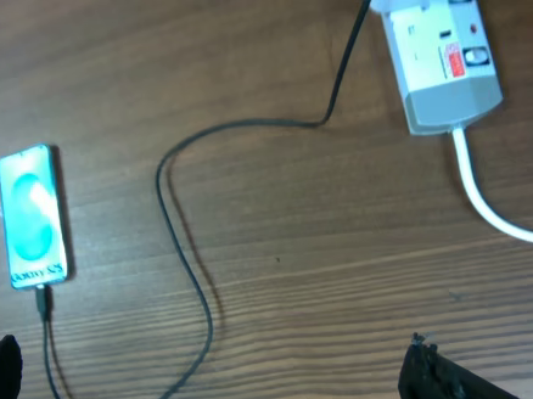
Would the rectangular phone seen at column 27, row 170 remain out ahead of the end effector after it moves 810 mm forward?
no

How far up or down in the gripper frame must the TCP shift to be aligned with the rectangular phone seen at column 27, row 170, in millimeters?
57 mm down

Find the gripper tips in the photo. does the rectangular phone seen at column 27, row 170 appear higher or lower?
higher

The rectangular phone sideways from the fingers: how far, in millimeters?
198 mm to the left

